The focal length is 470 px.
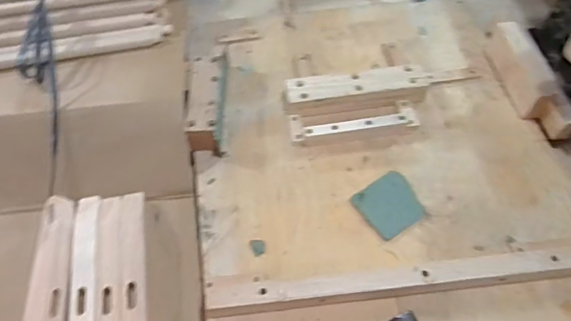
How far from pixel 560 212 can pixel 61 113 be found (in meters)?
0.801

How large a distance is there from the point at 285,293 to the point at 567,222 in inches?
17.54

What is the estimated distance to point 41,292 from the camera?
0.650 metres

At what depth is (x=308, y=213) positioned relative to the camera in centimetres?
74.6

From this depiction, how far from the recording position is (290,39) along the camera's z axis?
94.2 centimetres

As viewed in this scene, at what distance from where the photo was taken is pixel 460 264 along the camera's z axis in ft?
2.178

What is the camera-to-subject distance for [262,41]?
0.941 metres

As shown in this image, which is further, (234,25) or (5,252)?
(234,25)

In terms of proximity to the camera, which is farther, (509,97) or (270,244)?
(509,97)

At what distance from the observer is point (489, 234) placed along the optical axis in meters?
0.722

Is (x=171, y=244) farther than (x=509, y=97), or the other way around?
(x=509, y=97)

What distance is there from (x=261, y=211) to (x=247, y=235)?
4.6cm

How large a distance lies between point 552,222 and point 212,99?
57.4cm

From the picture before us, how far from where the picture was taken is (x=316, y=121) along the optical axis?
0.820 m

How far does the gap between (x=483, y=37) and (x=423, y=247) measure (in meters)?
0.471

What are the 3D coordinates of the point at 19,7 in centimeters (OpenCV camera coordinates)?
(-47.5, -27.3, 84.2)

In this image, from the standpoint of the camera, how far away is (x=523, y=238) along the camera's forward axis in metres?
0.708

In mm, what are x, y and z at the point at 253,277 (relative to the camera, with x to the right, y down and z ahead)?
(-46, 169, 680)

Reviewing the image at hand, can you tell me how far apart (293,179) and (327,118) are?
0.126 meters

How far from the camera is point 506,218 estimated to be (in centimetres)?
73.5

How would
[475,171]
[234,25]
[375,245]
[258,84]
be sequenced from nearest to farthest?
1. [375,245]
2. [475,171]
3. [258,84]
4. [234,25]

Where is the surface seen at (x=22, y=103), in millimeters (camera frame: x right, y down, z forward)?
(-439, -96, 786)

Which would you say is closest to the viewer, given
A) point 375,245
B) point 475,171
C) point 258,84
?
point 375,245
